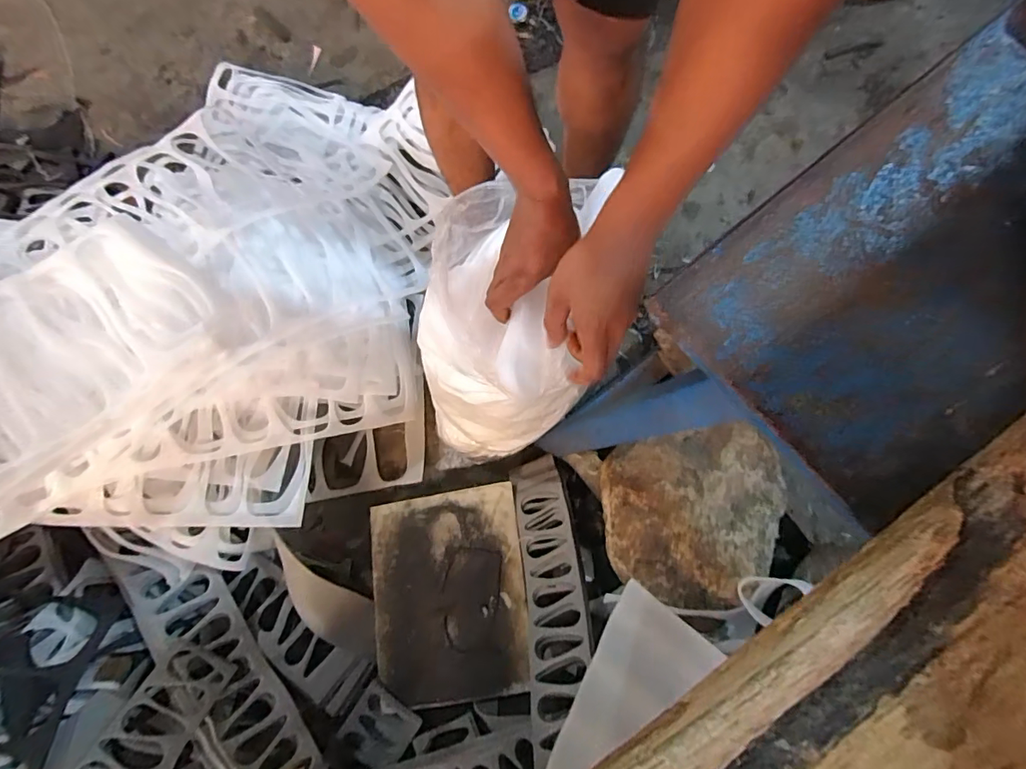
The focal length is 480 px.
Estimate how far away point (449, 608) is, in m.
0.78
